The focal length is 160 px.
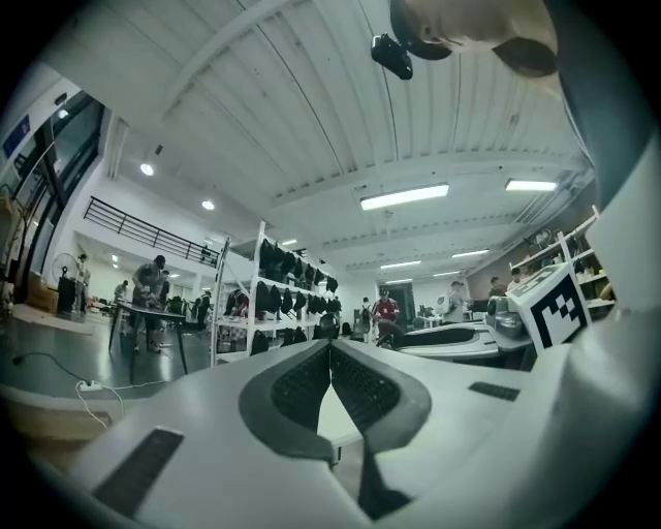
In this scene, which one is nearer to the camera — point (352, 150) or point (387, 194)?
point (352, 150)

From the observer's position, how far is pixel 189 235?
536.3 cm

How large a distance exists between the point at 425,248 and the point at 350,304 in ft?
10.378

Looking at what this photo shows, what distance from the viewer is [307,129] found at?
1.364 metres

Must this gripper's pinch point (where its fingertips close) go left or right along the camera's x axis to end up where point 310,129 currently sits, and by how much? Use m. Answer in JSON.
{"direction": "left", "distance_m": 0.216}

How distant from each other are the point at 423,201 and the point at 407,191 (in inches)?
39.11

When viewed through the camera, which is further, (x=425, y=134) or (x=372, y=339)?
(x=372, y=339)

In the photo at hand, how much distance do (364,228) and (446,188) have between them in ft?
6.438

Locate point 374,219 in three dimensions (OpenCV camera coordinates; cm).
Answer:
(91.5, -92.1, 307.5)

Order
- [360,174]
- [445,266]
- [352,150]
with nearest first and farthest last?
[352,150], [360,174], [445,266]

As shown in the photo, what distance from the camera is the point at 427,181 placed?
1987 millimetres

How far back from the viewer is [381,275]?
552.9 cm

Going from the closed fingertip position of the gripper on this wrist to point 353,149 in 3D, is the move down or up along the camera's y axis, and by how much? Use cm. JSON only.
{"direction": "up", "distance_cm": 142.9}

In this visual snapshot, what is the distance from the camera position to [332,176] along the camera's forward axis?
2.020 meters

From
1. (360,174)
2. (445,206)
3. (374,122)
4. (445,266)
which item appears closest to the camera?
(374,122)

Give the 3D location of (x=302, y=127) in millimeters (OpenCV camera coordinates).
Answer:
(-294, -1454, 1334)

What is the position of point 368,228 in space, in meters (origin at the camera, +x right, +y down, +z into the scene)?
(0.869, -0.804, 3.431)

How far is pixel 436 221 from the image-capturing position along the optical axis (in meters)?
3.076

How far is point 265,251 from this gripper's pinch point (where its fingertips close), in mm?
1421

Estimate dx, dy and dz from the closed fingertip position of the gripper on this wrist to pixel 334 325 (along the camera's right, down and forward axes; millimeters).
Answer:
(39, 614, 1511)

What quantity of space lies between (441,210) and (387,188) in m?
1.408

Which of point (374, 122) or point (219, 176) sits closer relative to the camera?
point (374, 122)

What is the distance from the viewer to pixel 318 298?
2.293m

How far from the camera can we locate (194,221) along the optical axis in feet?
17.272

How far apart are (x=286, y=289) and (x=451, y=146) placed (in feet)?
8.782

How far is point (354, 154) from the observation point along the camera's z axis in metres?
1.676

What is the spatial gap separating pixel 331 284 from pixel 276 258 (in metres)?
1.555
